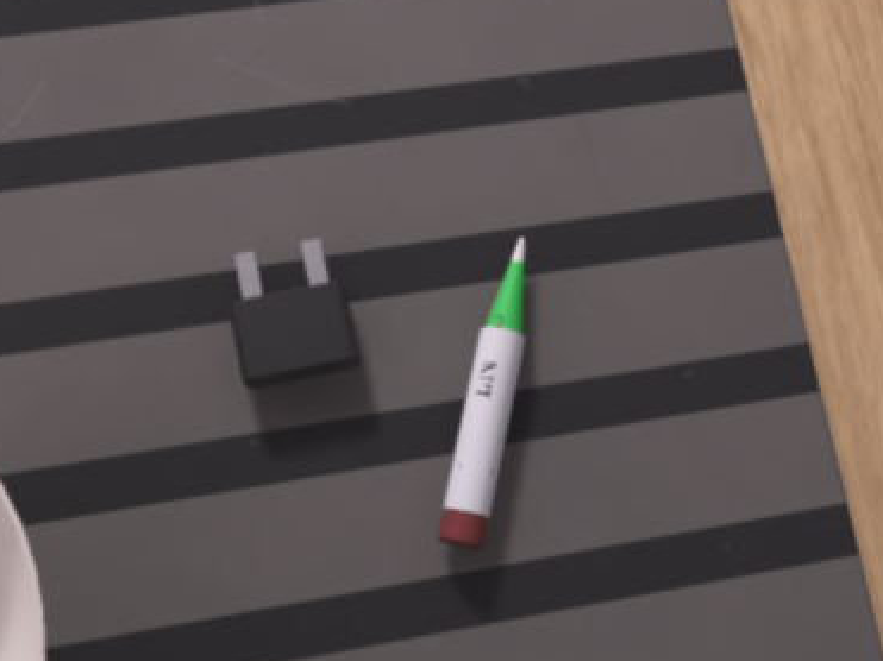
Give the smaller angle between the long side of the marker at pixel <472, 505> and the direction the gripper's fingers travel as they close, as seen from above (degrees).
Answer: 79°
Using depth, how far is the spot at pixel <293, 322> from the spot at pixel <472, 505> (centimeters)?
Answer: 8 cm
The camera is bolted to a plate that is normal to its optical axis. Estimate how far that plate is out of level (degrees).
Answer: 14°
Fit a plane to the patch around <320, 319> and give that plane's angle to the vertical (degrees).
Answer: 90°
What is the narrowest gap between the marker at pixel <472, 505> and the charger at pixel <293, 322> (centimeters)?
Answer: 4 cm
